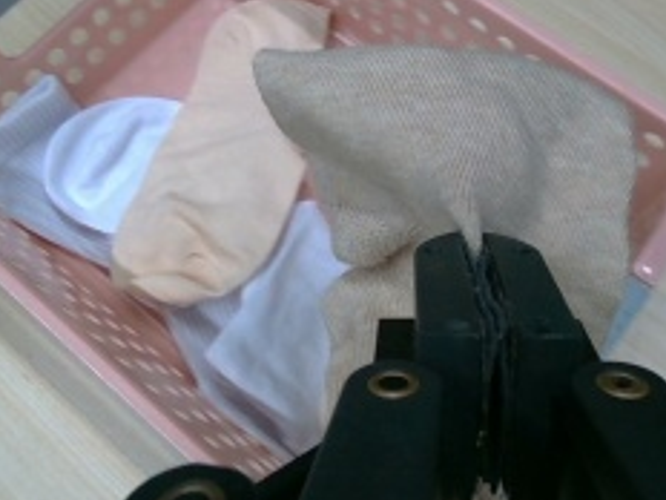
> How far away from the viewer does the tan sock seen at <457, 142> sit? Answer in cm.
12.0 cm
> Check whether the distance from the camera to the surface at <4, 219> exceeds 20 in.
No
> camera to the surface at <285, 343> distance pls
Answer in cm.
28.0 cm
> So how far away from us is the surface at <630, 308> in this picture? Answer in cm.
20.7 cm
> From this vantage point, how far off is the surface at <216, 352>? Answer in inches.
10.4 in
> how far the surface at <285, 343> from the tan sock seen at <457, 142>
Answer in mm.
177 mm
